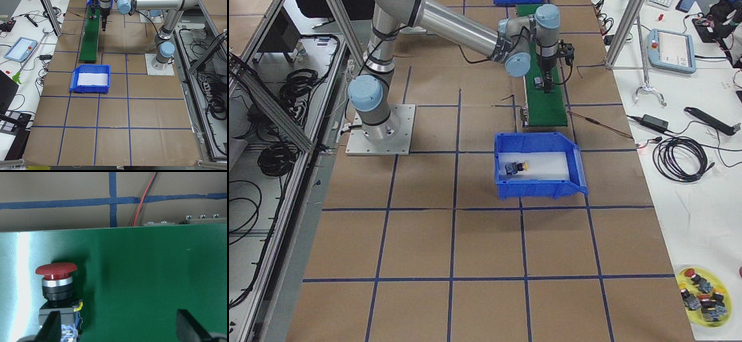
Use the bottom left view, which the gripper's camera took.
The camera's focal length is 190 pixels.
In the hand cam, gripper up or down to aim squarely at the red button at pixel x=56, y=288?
up
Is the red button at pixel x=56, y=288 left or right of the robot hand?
left
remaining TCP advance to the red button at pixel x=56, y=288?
2.5 cm
